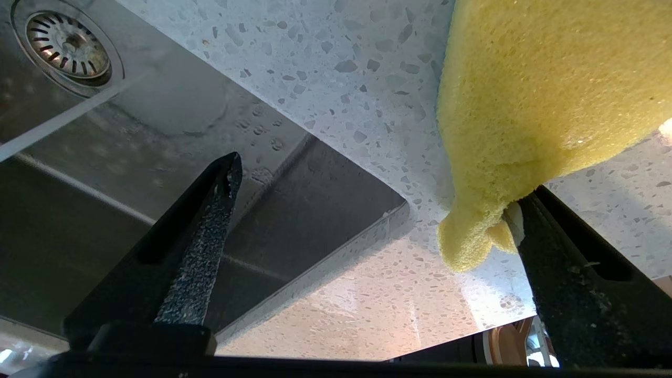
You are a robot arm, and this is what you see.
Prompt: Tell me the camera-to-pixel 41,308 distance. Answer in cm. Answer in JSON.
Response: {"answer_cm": 46.1}

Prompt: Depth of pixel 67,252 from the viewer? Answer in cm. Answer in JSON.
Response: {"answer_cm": 51.0}

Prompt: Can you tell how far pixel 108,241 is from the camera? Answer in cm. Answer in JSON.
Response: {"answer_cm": 53.0}

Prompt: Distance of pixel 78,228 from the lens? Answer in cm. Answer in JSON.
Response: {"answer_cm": 52.4}

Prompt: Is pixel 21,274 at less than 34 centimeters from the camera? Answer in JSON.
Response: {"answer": false}

